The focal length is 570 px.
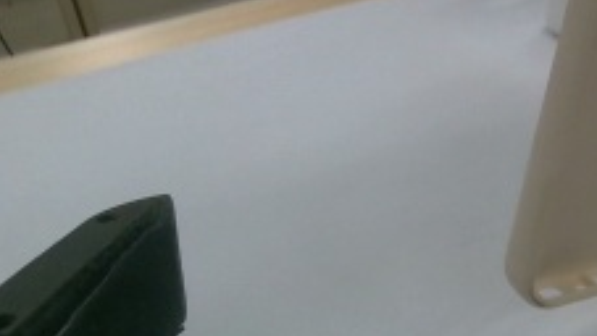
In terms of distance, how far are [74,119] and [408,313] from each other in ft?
0.72

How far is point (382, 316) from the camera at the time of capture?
20.6cm

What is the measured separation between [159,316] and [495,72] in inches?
12.05

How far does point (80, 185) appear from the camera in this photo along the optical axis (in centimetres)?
28.5

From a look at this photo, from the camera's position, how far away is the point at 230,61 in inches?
14.86

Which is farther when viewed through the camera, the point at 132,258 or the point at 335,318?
the point at 335,318

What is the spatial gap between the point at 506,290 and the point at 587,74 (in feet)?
0.33

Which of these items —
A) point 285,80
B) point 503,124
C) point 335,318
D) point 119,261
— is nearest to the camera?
point 119,261

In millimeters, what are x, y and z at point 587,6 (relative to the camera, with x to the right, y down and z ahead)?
(69, -39, 128)

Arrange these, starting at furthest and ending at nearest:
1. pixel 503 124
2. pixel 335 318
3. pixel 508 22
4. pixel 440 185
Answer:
pixel 508 22 > pixel 503 124 > pixel 440 185 > pixel 335 318

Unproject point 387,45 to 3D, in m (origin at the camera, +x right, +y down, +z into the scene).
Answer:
(0.062, -0.083, 0.385)

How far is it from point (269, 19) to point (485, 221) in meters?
0.29

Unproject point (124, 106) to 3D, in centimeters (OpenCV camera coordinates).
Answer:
(-9.5, -3.5, 34.1)

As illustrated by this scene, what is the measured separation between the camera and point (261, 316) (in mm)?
212

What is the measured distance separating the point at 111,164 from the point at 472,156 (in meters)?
0.18

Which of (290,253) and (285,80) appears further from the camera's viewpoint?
(285,80)

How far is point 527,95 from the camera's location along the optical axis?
0.32 m

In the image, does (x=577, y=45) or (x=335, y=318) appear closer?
(x=577, y=45)

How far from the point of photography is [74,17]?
1445mm

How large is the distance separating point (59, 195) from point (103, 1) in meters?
1.31

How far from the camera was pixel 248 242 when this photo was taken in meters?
0.24

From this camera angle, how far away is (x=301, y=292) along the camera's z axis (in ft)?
0.72

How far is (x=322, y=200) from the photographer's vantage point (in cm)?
26.1
